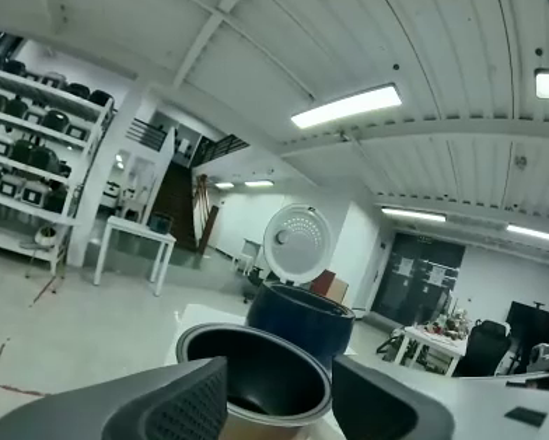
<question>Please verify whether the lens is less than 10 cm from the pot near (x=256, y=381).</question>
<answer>no</answer>
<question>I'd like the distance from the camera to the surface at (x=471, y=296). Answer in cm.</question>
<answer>Roughly 319 cm.</answer>
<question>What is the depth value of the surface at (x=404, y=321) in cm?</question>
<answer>I'd say 392 cm.</answer>
